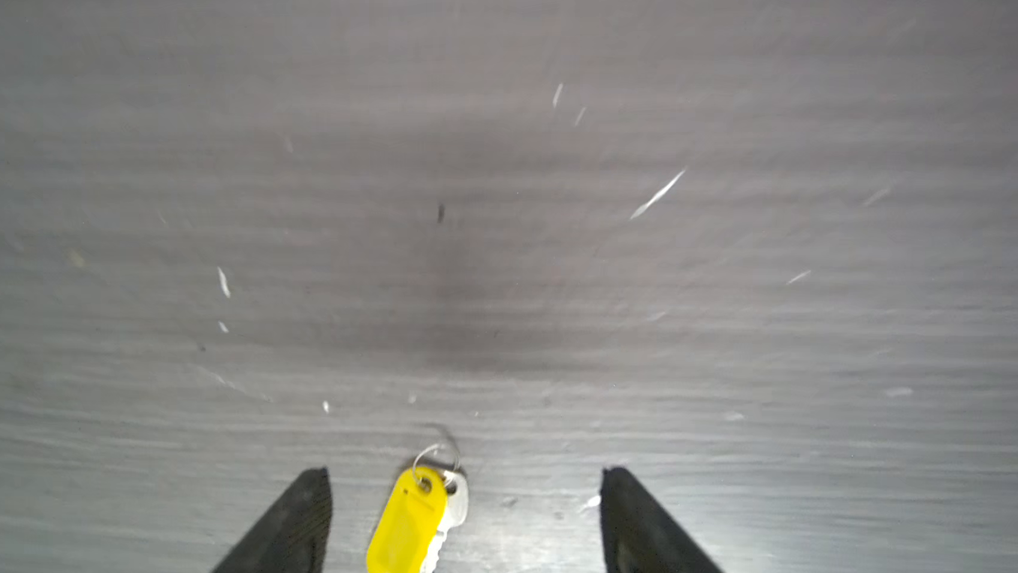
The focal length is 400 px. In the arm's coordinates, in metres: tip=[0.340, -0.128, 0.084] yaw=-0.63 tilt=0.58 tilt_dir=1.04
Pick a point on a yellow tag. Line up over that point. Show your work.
Yellow tag: pixel (416, 509)
Where the gripper would land: (468, 417)
Offset right in the image ≈ -0.021 m
Offset up in the image ≈ -0.032 m
Image right, in the arm's axes = (cos(yaw), sin(yaw)) = (cos(-0.63), sin(-0.63)) = (0.808, -0.589)
Image up, in the arm's axes = (-sin(yaw), cos(yaw)) = (0.589, 0.808)
Move = offset right * image right + offset up * image up = -0.021 * (0.808, -0.589) + (-0.032) * (0.589, 0.808) = (-0.036, -0.013) m
Goal = tip + move = (0.340, -0.128) + (-0.036, -0.013) = (0.304, -0.141) m
Length of the move = sqrt((-0.036)^2 + (-0.013)^2) = 0.038 m
Lined up to begin with (within 0.02 m)? 0.038 >= 0.02, so no
